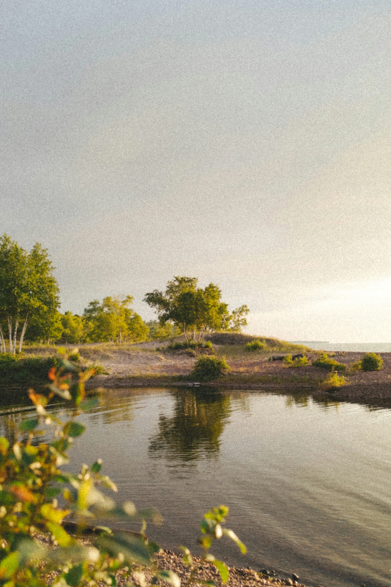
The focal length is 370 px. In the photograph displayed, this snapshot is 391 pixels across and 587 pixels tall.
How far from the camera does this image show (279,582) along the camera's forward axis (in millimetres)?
4305

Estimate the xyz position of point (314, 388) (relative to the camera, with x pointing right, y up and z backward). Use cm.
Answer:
(676, -540, -2103)

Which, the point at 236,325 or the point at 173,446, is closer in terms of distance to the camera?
the point at 173,446

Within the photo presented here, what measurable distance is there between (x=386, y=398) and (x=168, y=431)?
10.7 metres

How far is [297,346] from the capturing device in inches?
1906

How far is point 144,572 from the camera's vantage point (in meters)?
4.20

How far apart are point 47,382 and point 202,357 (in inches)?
451

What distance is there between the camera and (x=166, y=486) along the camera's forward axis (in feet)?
24.8

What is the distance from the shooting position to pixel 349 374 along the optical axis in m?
22.3

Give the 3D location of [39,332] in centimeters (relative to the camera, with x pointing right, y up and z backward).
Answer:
(-1555, -391, -3669)

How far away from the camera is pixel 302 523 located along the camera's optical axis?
19.1 feet

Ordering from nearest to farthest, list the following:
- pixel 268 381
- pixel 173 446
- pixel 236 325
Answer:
pixel 173 446, pixel 268 381, pixel 236 325

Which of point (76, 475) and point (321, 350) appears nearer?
point (76, 475)

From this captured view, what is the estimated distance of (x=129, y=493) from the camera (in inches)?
286

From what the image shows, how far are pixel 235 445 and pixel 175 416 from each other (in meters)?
4.76

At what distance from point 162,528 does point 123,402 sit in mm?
13457

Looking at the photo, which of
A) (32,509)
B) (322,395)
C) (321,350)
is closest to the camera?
(32,509)

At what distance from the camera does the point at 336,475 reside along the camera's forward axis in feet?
25.9

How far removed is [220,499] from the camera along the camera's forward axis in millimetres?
6863

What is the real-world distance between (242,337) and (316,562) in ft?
159

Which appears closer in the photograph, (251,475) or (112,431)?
(251,475)

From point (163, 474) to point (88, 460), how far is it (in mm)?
2326

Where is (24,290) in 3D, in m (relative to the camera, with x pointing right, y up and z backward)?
(-15.66, 0.26, -33.72)
